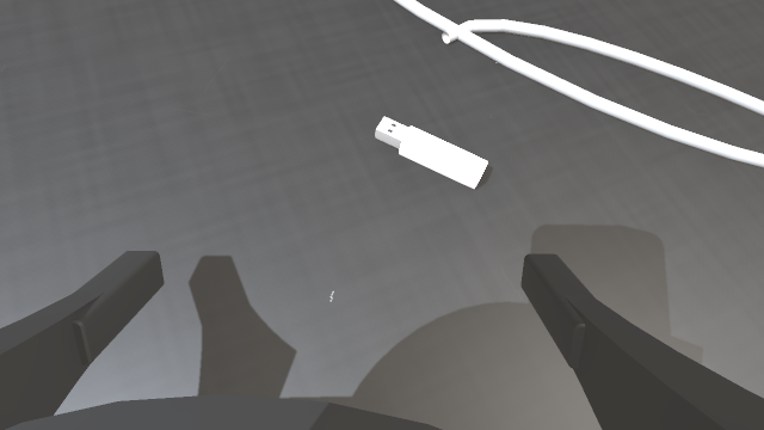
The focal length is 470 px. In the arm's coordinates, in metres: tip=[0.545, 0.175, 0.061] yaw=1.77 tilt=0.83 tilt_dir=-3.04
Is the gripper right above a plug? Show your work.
Plug: pixel (432, 152)
Going straight down, the gripper lands at: (338, 302)
Gap right in the image ~ 0.033 m
Gap up in the image ~ 0.060 m
Image right, in the arm's axes = (cos(yaw), sin(yaw)) = (cos(1.77), sin(1.77)) = (-0.198, 0.980)
Image up, in the arm's axes = (-sin(yaw), cos(yaw)) = (-0.980, -0.198)
Move = gap right * image right + gap up * image up = 0.033 * (-0.198, 0.980) + 0.060 * (-0.980, -0.198) = (-0.065, 0.020) m
Goal = tip + move = (0.545, 0.175) + (-0.065, 0.020) = (0.480, 0.195) m
Length of the move = sqrt((-0.065)**2 + 0.020**2) = 0.068 m
Lined up (within 0.02 m)? 0.068 >= 0.02, so no
